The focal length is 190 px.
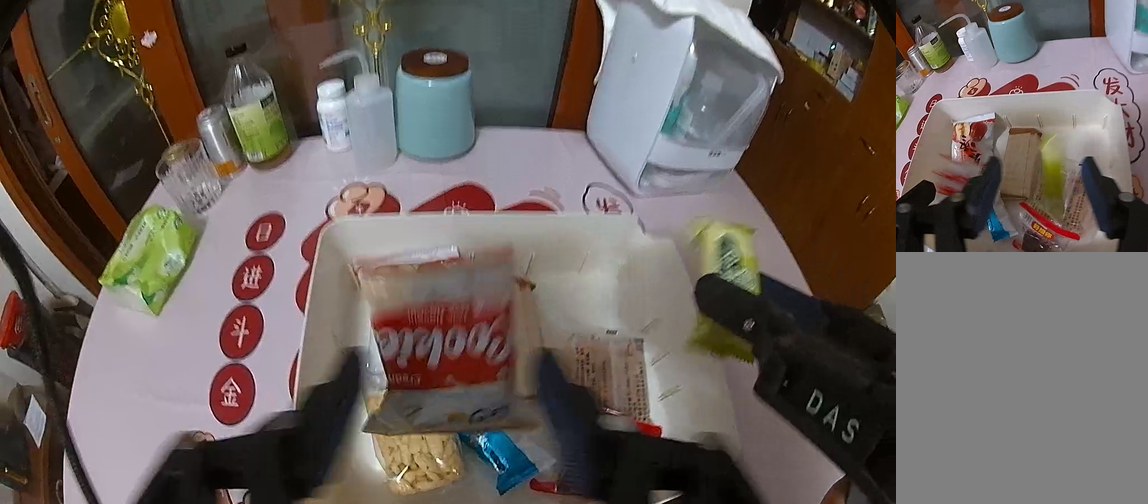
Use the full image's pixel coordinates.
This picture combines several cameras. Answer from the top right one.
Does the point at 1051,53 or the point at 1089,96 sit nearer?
the point at 1089,96

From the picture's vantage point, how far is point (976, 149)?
0.301 meters

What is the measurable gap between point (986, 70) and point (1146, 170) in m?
0.429

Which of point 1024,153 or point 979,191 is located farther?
point 1024,153

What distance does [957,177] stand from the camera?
291 millimetres

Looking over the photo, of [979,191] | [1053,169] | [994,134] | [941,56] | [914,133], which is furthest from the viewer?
[941,56]

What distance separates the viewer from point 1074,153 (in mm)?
292

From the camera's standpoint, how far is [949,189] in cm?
28.5

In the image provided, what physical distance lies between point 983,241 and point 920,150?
177mm

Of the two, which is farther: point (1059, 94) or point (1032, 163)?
point (1032, 163)

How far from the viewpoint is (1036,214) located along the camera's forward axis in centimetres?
20.7

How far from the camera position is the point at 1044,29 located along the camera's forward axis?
49.6 centimetres

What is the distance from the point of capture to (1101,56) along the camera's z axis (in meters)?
0.397

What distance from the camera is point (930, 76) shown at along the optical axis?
55.1cm

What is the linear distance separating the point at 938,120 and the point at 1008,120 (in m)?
0.130

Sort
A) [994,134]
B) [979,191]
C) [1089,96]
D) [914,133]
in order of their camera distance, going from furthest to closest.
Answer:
[914,133], [994,134], [1089,96], [979,191]

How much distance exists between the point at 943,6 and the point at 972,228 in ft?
1.923

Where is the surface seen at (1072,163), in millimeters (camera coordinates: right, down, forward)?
(74, 57, 268)

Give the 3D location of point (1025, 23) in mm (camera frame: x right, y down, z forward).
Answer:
(4, -233, 386)

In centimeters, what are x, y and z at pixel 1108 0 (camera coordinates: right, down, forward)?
(17.2, -25.6, 29.4)

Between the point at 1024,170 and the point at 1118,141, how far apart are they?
146 mm

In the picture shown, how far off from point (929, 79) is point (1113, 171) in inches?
22.09

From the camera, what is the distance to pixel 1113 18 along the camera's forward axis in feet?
0.986
